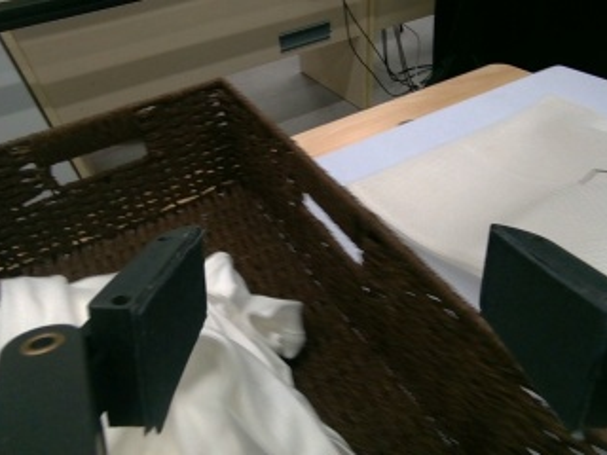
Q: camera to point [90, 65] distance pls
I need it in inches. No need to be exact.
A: 48
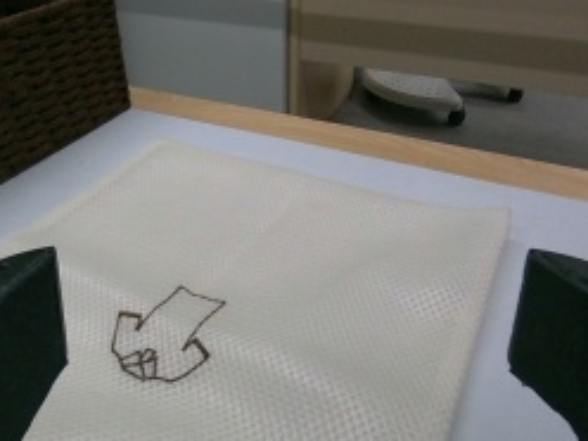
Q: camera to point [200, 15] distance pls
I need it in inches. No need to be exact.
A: 60
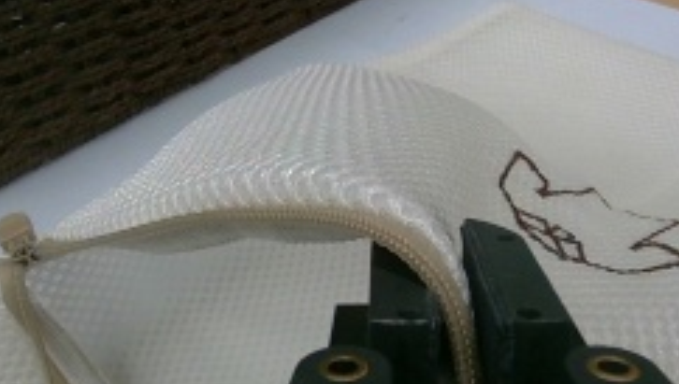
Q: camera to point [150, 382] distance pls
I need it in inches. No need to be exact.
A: 8
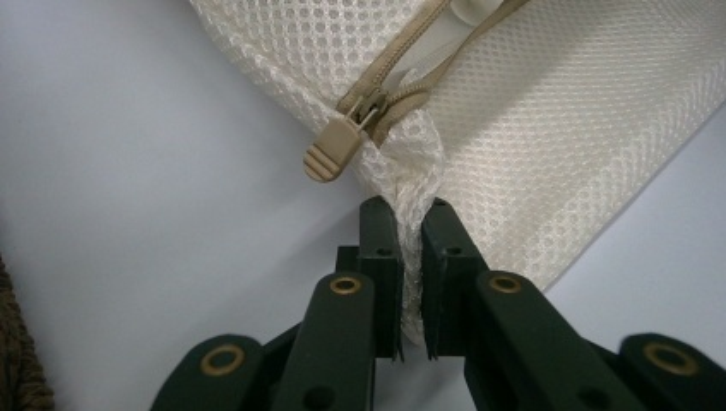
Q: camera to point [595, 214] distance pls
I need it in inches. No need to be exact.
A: 4
